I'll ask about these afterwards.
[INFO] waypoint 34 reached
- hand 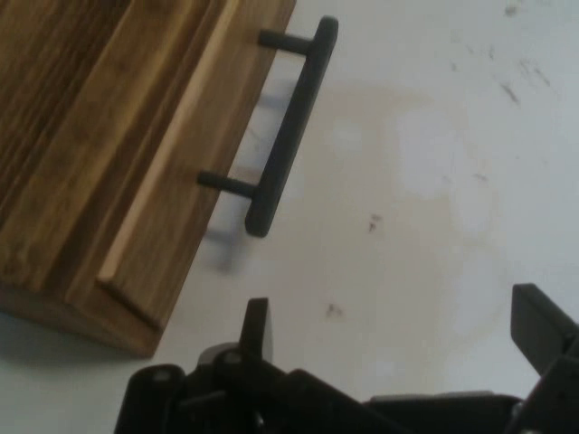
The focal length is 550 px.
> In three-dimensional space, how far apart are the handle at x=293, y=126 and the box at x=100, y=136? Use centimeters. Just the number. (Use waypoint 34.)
13.1
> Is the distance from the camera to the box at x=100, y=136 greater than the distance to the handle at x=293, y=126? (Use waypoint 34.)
Nope
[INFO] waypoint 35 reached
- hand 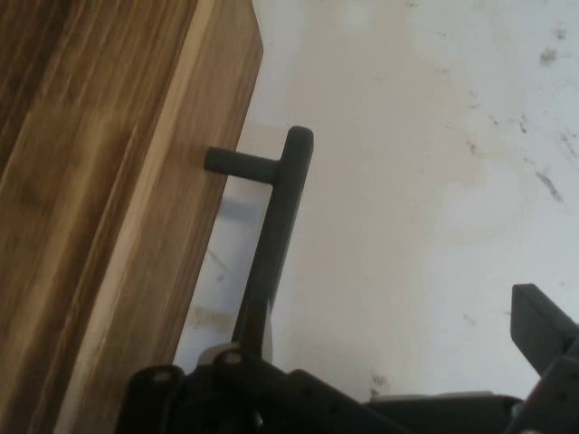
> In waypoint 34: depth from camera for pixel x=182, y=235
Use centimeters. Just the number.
36.8
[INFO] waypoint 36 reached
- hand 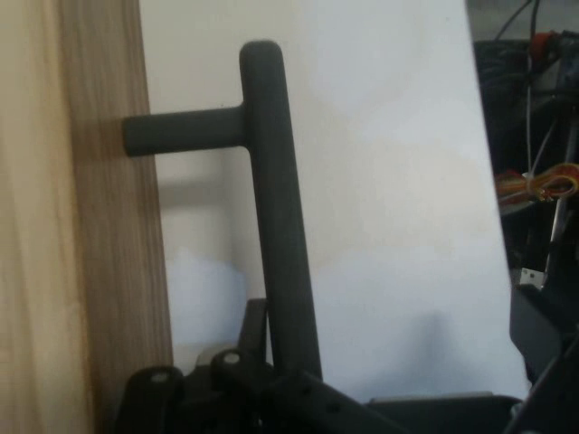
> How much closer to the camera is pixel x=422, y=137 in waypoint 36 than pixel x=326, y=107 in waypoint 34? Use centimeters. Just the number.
20.3
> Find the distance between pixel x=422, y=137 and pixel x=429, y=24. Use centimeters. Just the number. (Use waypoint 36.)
5.7
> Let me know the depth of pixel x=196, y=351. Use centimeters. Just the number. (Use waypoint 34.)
38.1
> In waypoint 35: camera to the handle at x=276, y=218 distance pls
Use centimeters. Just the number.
28.8
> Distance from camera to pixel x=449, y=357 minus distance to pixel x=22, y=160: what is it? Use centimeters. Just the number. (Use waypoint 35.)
9.8
